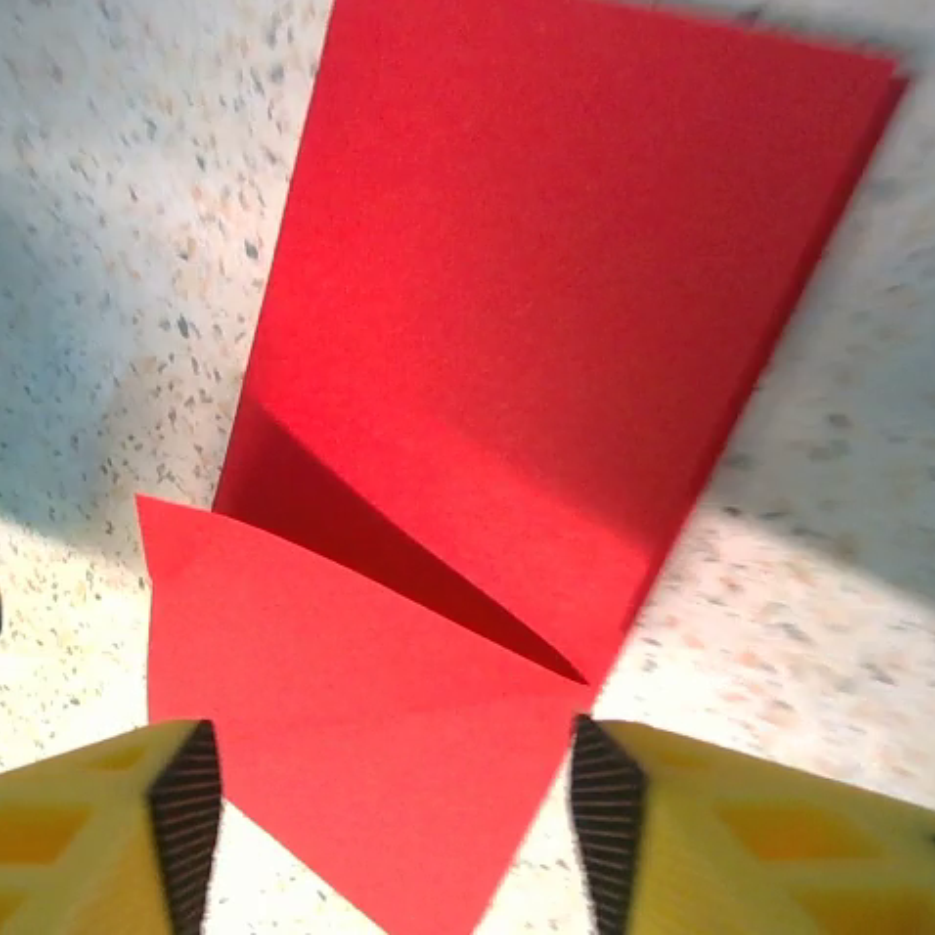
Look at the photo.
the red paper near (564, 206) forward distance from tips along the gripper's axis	7 cm
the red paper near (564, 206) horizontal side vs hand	right
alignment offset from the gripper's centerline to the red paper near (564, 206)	right: 3 cm; up: 6 cm
